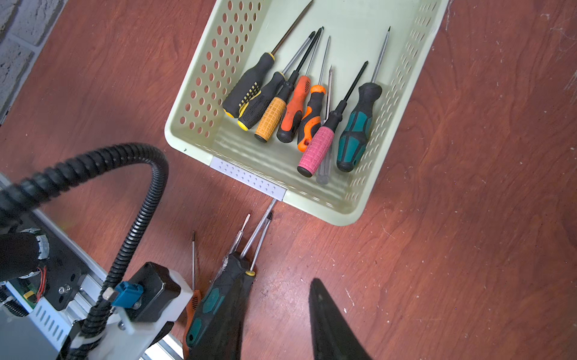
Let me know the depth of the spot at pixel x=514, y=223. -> 21.7 cm.
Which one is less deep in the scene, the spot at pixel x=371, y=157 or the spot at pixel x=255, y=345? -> The spot at pixel x=371, y=157.
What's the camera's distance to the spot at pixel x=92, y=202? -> 33.2 cm.
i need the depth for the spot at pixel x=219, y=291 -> 24.3 cm.
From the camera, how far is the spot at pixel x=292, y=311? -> 25.0 cm.
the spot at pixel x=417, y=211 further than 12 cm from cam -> Yes.
